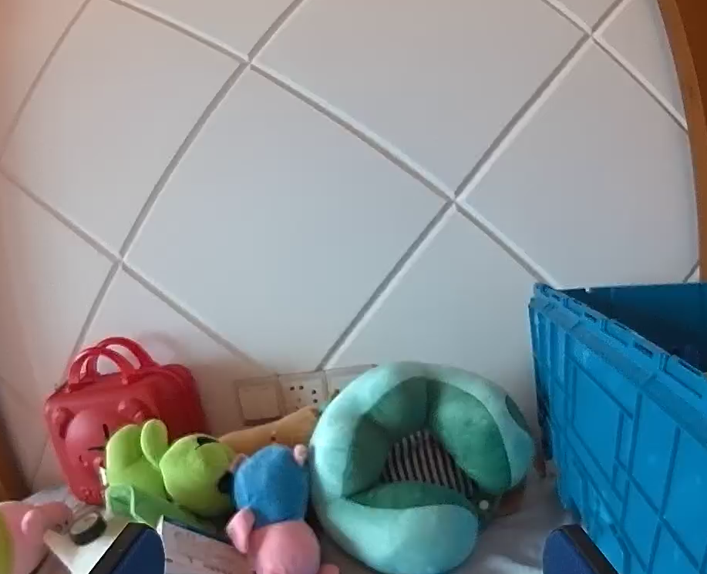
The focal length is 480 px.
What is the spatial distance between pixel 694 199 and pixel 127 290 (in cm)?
107.8

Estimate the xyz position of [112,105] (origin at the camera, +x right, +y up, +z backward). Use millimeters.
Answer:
(-445, 369, -780)

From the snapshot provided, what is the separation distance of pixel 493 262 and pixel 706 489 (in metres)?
0.597

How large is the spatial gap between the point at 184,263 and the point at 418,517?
22.80 inches

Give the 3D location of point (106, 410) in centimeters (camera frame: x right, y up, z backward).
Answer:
(-41.0, -18.6, -69.2)

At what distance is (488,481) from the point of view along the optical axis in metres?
0.533

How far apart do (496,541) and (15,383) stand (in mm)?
1018

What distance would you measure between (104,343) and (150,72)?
509 millimetres

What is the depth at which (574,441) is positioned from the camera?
46.0cm

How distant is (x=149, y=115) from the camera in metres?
0.781

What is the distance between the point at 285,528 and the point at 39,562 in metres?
0.457

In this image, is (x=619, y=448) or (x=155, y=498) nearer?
(x=619, y=448)

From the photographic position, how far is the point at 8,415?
0.872m

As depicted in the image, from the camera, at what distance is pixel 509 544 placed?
0.525 metres

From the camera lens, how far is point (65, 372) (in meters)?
0.851

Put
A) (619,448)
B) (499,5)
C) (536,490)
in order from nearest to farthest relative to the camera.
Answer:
(619,448), (536,490), (499,5)

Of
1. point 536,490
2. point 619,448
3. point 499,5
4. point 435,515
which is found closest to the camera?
point 619,448

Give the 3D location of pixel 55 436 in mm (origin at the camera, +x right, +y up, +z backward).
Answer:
(-538, -240, -703)

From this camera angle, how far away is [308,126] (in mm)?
771

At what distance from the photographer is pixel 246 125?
2.544ft

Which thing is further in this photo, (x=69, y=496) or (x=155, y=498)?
(x=69, y=496)

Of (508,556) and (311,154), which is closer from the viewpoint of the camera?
(508,556)

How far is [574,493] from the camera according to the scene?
1.503 feet
